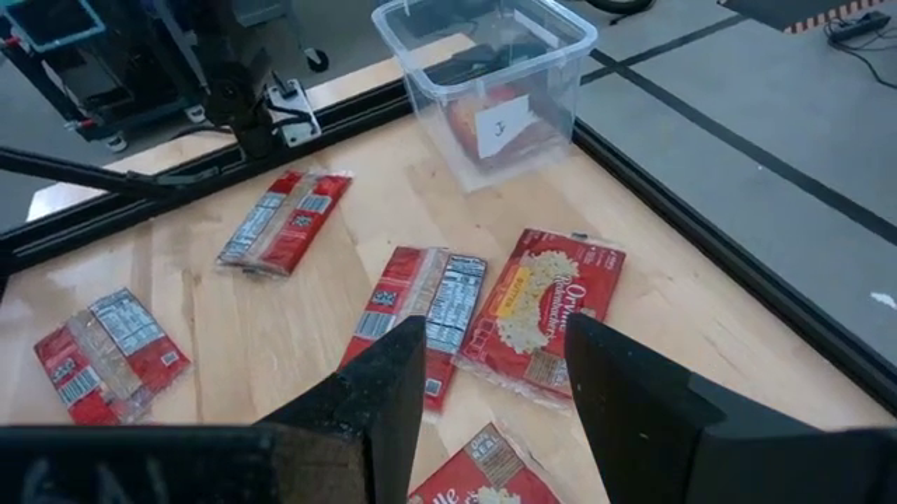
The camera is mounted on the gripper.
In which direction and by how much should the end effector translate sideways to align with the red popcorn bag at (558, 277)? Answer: 91 millimeters to the right
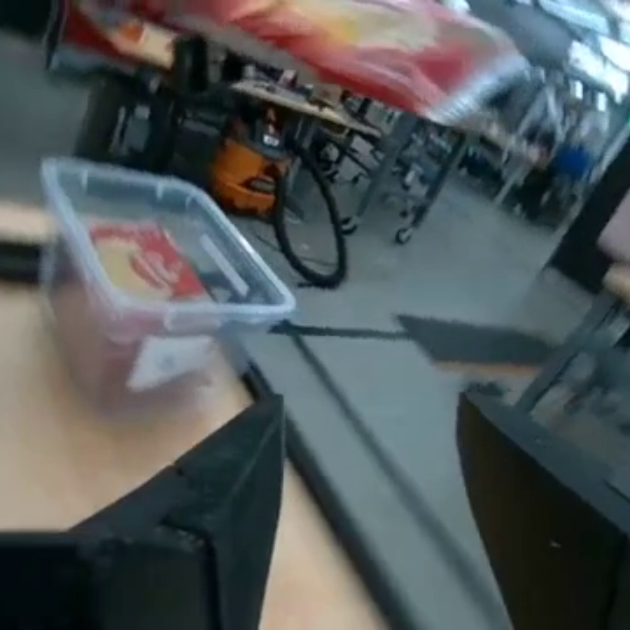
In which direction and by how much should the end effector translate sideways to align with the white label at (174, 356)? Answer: 131 millimeters to the left
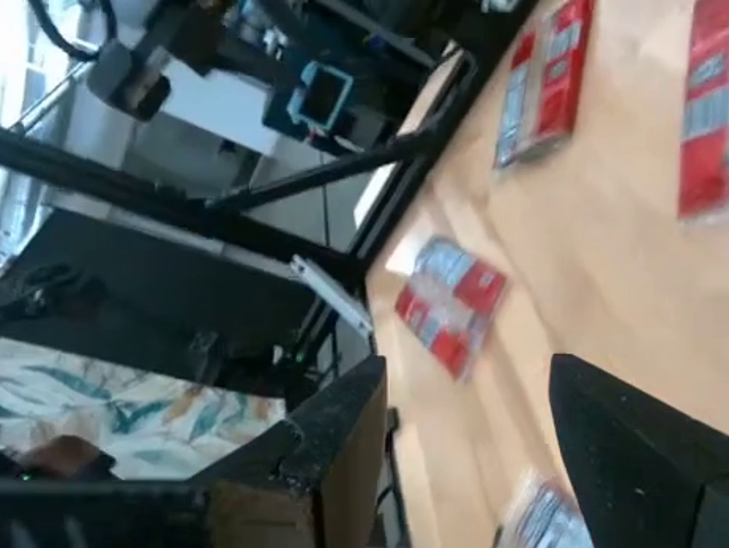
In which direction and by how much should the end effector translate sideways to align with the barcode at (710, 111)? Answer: 166 millimeters to the right
